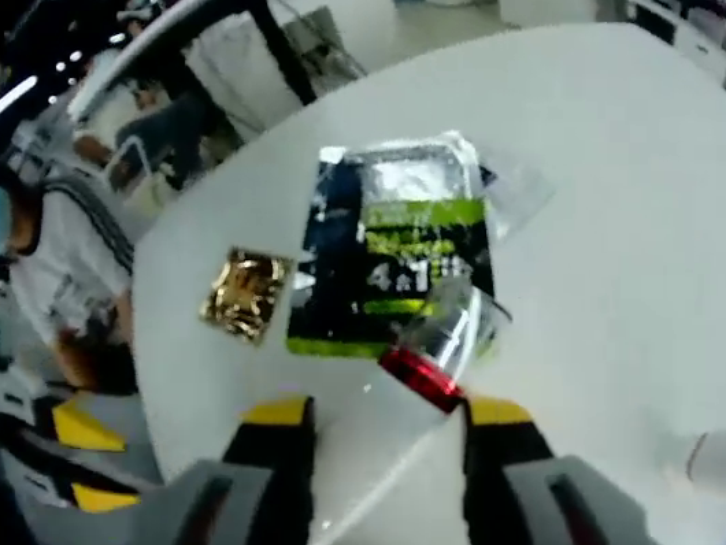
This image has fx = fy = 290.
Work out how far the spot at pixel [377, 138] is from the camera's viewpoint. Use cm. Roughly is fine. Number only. 22
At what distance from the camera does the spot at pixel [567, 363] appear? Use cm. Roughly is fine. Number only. 11
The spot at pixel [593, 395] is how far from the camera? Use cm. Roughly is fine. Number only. 10
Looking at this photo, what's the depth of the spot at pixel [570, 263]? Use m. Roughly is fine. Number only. 0.13
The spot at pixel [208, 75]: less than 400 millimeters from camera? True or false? false
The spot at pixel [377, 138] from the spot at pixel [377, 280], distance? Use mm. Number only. 125
